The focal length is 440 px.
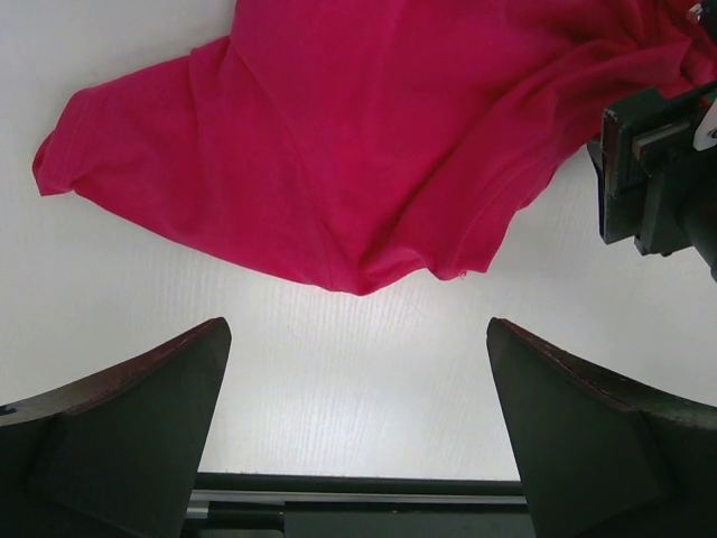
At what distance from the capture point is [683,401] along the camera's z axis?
77mm

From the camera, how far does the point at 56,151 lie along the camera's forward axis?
0.243 m

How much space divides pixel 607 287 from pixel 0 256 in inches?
17.04

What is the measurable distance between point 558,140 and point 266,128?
0.177 meters

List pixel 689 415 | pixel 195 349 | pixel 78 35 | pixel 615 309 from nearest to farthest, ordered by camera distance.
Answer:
pixel 689 415, pixel 195 349, pixel 78 35, pixel 615 309

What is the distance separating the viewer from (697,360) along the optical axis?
39.6 cm

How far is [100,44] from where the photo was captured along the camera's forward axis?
240 millimetres

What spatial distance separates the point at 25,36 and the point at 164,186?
0.333ft

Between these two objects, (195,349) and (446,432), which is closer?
(195,349)

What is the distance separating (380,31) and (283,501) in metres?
0.367

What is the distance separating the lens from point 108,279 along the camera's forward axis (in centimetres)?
28.8

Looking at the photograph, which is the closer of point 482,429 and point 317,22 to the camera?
point 317,22

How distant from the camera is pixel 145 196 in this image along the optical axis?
0.263 meters

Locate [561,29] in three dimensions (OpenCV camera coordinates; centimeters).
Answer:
(12.1, -14.9, 26.2)

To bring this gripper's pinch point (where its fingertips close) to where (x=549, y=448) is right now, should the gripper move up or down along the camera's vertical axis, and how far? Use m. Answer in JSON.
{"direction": "down", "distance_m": 0.022}

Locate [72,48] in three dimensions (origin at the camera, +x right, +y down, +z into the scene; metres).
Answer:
(-0.159, -0.125, 0.239)

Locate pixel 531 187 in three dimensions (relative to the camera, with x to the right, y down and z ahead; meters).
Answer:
(0.111, -0.058, 0.286)

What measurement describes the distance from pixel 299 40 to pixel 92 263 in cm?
19.1

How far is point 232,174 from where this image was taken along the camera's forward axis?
0.263 metres

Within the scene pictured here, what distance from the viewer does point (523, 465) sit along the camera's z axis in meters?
0.116

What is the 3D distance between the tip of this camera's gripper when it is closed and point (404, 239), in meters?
0.150

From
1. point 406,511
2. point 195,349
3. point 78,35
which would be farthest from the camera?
point 406,511

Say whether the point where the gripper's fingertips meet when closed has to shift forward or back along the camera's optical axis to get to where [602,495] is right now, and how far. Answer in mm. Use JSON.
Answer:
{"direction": "back", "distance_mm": 72}

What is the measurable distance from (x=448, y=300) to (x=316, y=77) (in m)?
0.181

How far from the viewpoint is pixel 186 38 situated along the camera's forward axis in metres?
0.246

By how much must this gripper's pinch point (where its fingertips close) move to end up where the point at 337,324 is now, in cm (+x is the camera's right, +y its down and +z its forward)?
(-1.6, 1.9, 17.6)

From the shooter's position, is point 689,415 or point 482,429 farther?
point 482,429
